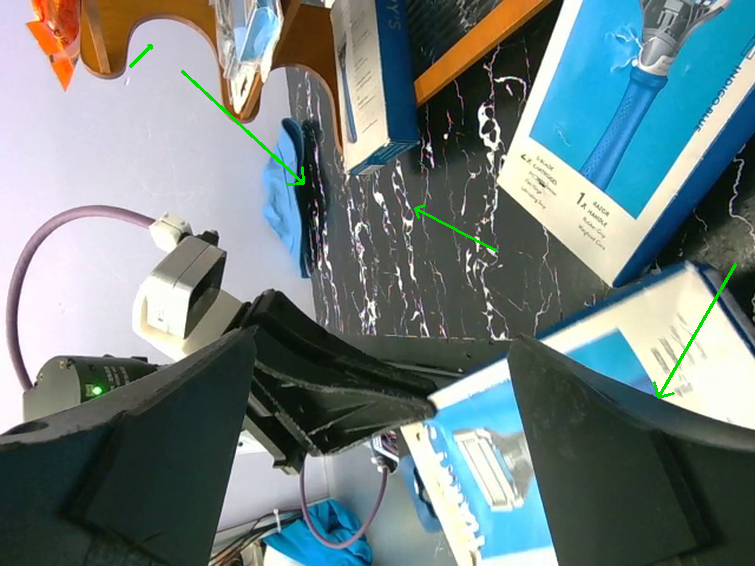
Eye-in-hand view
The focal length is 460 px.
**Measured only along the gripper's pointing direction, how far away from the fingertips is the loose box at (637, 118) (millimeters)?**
133

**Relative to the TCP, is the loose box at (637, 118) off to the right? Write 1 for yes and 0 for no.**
1

